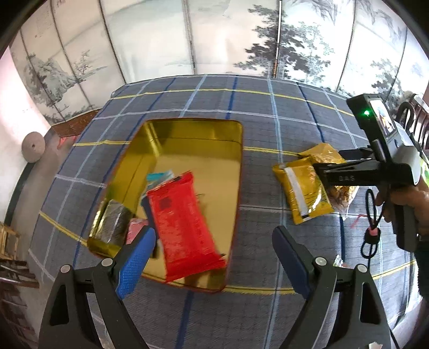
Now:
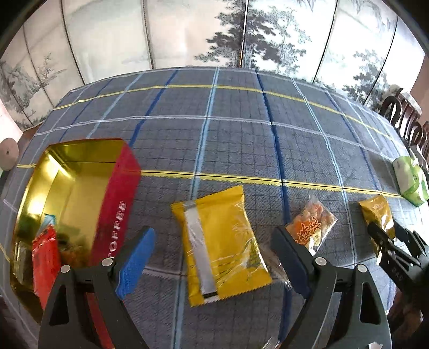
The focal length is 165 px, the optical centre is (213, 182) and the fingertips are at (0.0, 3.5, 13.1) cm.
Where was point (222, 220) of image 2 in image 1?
[305, 174]
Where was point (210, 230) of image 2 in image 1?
[300, 179]
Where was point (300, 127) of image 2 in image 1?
[334, 127]
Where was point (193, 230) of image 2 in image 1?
[291, 179]
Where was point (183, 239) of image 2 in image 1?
[285, 184]
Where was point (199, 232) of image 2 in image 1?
[295, 180]
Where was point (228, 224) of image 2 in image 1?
[308, 176]
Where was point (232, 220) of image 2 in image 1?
[310, 174]
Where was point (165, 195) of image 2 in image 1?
[263, 162]
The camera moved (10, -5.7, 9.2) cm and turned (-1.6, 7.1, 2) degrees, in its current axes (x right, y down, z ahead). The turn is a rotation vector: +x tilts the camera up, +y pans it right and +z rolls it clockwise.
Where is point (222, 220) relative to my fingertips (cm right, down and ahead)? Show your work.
In image 1: (305, 174)
Lens distortion: too large to triangulate
Depth ~ 14.1 cm
Right of the camera = (x - centre x) * depth / focal length = (222 - 213) * 14.1 / 165 = 0.8 cm
Down from the camera = (y - centre y) * depth / focal length = (220 - 182) * 14.1 / 165 = 3.2 cm
Offset = (right, down, depth) - fingertips = (0.8, 3.2, 14.1) - (0.0, 3.5, 13.1) = (0.8, -0.3, 1.0) cm
If I closed now, would that point be between the fingertips? maybe
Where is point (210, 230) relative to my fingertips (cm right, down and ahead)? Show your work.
In image 1: (300, 179)
Lens distortion: too large to triangulate
Depth ~ 13.7 cm
Right of the camera = (x - centre x) * depth / focal length = (210 - 213) * 13.7 / 165 = -0.2 cm
Down from the camera = (y - centre y) * depth / focal length = (230 - 182) * 13.7 / 165 = 4.0 cm
Offset = (right, down, depth) - fingertips = (-0.2, 4.0, 13.7) - (0.0, 3.5, 13.1) = (-0.2, 0.5, 0.6) cm
If I closed now, would that point be between the fingertips? yes
